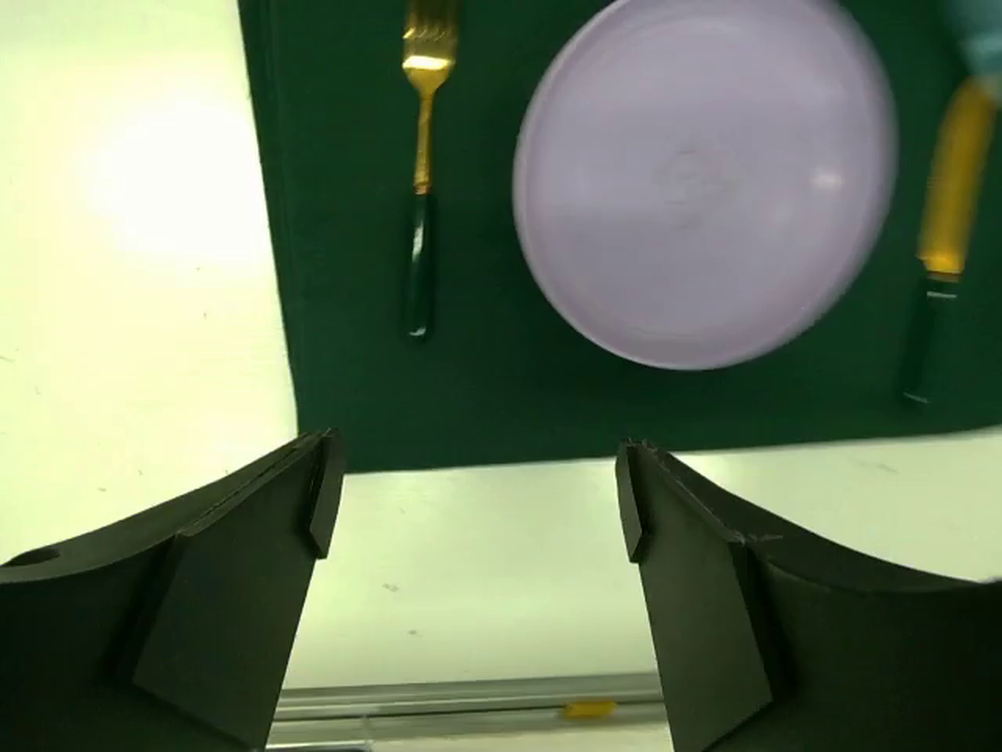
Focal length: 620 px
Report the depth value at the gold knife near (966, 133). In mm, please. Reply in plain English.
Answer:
It's about 341 mm away.
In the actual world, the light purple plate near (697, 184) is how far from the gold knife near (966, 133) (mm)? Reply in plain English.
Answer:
Around 157 mm, point to point.
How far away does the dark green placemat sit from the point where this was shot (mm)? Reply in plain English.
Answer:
About 360 mm.
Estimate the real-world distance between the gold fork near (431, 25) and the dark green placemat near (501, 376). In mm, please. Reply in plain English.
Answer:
I get 185 mm.
